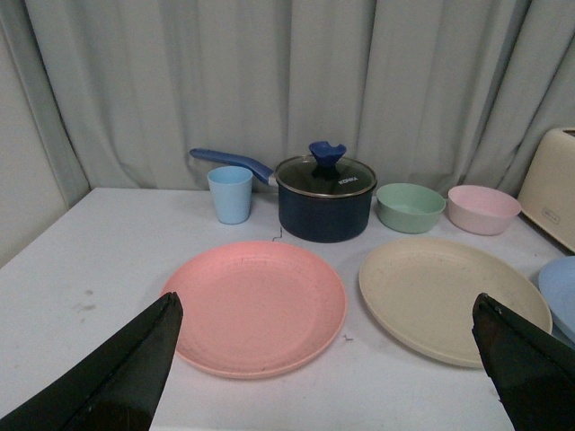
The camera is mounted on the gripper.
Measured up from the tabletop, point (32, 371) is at 0.0 cm.
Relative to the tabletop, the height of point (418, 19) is 31.9 cm.
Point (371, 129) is 14.7 cm above the tabletop.
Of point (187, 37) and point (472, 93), point (472, 93) is lower.
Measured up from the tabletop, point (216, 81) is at 22.4 cm.
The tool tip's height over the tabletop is 26.0 cm.
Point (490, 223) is 2.5 cm above the tabletop.
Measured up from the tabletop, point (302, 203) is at 7.1 cm.
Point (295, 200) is 7.1 cm above the tabletop.
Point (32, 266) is 0.0 cm above the tabletop.
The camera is 33.0 cm above the tabletop.
